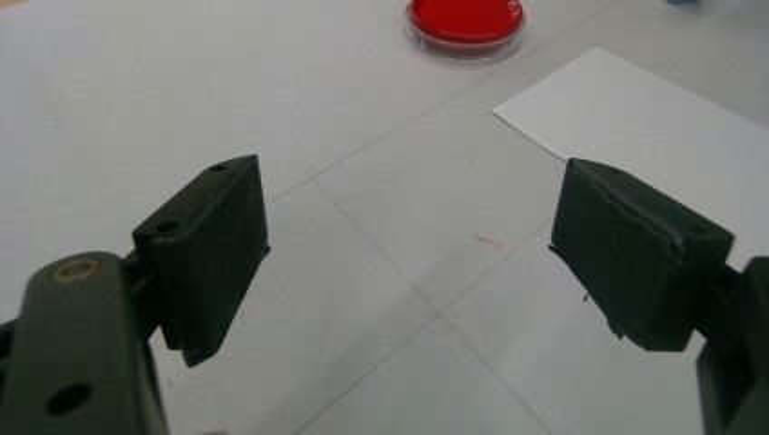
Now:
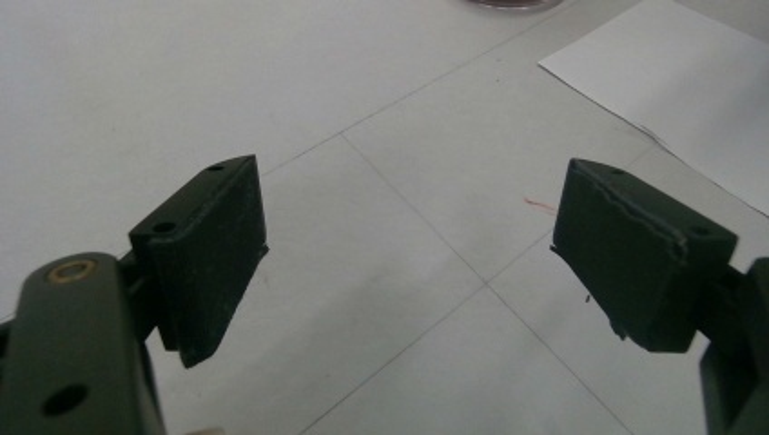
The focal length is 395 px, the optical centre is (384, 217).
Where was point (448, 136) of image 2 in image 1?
[410, 180]
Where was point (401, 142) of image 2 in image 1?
[367, 185]
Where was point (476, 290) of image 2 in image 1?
[430, 321]
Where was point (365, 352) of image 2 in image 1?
[329, 379]
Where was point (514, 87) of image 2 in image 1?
[470, 134]
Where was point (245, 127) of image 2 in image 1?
hidden
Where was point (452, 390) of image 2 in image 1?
[406, 412]
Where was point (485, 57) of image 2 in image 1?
[444, 105]
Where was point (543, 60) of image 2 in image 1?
[496, 108]
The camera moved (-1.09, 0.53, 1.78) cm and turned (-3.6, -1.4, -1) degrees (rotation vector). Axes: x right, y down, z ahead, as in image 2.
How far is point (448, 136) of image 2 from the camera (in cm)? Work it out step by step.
In image 1: (410, 180)
Lens distortion: small
Without the rotation = (410, 180) rotated by (3.6, 1.4, 1) degrees = (421, 155)
Shift in x = 421 - 448 = -27 px
Pixels from centre = 421 - 384 = 37 px
Depth = (focal length * move right - pixels from centre * move ahead) / shift = (395 * (-1.09) - 37 * 1.78) / (-27) = (-430.55 - 65.86) / (-27) = -496.41 / (-27) = 18.4 cm
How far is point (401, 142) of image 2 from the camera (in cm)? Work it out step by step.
In image 1: (367, 185)
Lens distortion: small
Without the rotation = (367, 185) rotated by (3.6, 1.4, 1) degrees = (377, 160)
Shift in x = 377 - 401 = -24 px
Pixels from centre = 377 - 384 = -7 px
Depth = (focal length * move right - pixels from centre * move ahead) / shift = (395 * (-1.09) - (-7) * 1.78) / (-24) = (-430.55 - (-12.46)) / (-24) = -418.09 / (-24) = 17.4 cm
